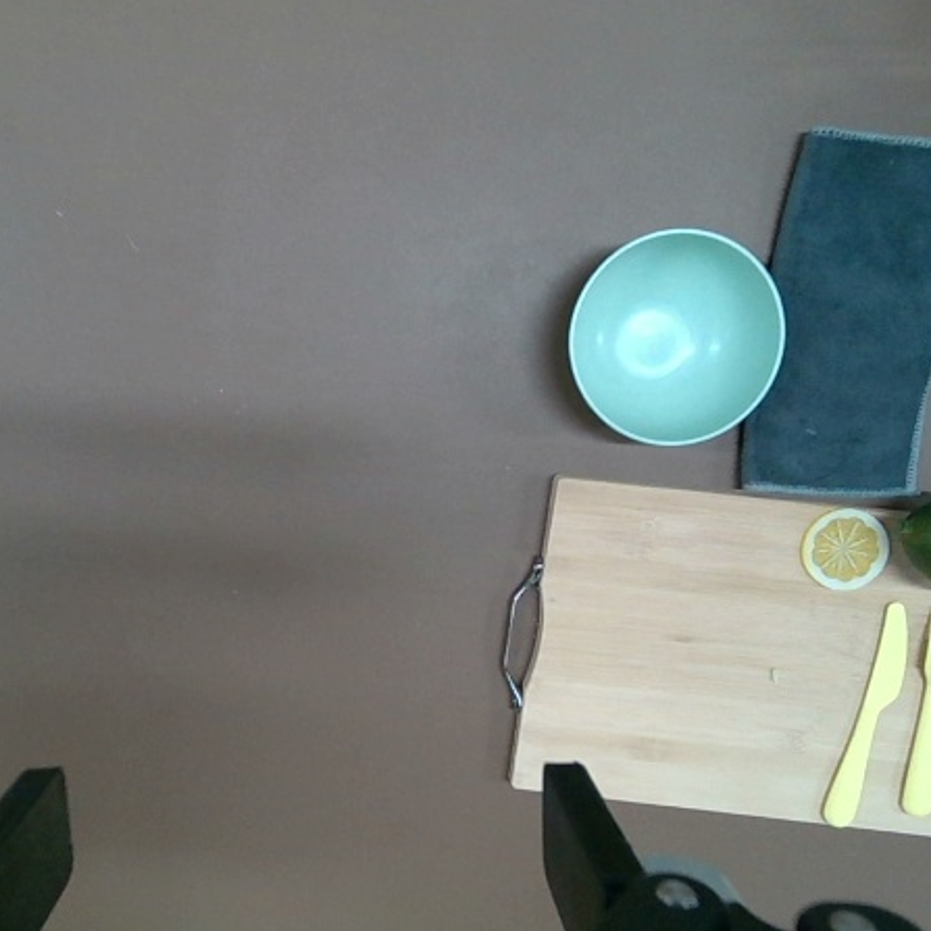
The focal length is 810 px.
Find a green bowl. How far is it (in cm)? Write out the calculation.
Position in the image: (677, 330)
Opposite edges: (569, 337), (784, 337)
Apparent span = 784 - 569 = 215 px
Actual span ≈ 13.2 cm
Depth = focal length * actual span / apparent span = 810 * 13.2 / 215 = 49.7 cm
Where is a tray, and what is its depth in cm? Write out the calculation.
Position in the image: (700, 669)
Opposite edges: (745, 812), (782, 500)
Apparent span = sqrt((782 - 745)^2 + (812 - 500)^2) = 314 px
Actual span ≈ 23.5 cm
Depth = focal length * actual span / apparent span = 810 * 23.5 / 314 = 60.6 cm
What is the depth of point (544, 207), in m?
0.540
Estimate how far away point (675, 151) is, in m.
0.531
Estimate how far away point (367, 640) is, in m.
0.596
